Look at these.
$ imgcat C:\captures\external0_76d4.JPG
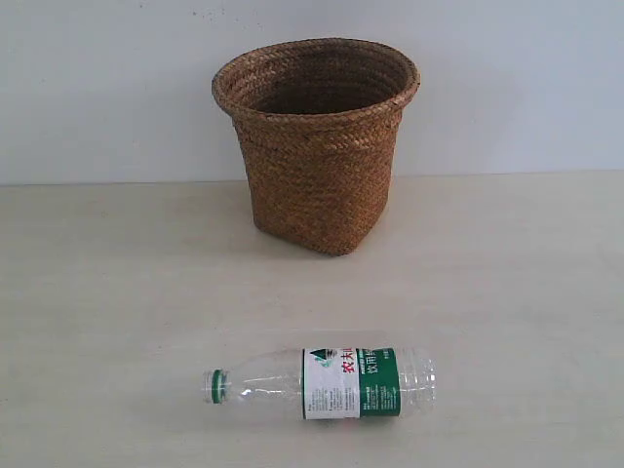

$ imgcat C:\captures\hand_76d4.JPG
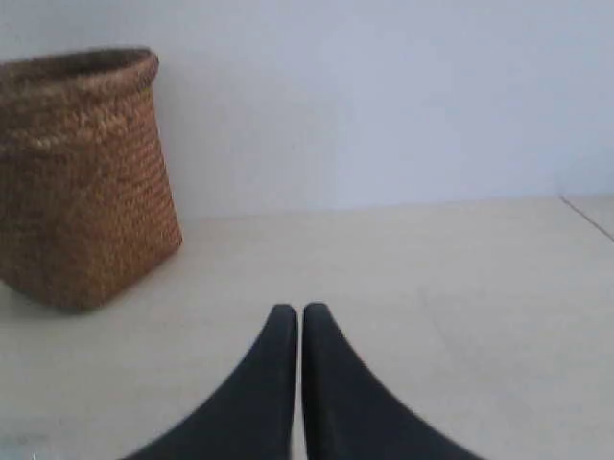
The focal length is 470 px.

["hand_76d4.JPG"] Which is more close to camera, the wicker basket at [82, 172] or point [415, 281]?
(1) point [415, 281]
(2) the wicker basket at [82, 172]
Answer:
2
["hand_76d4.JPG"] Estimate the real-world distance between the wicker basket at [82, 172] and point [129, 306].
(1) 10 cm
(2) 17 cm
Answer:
2
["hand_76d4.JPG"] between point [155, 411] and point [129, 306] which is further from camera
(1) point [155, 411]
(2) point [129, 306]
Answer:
2
